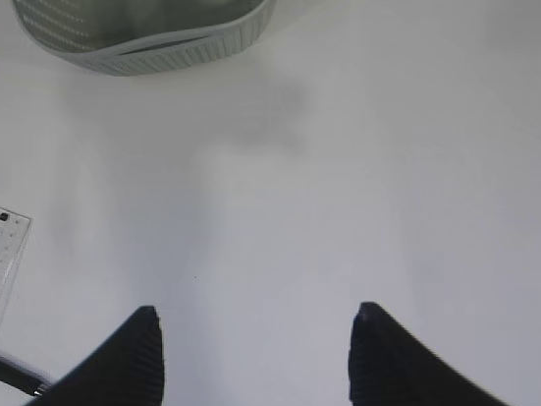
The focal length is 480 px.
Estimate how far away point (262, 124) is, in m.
0.344
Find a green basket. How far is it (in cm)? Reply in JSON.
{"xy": [148, 40], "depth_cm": 24.4}
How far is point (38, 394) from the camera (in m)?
0.347
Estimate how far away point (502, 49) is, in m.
0.332
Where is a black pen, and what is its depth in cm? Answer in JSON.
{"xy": [0, 372], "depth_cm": 34.8}
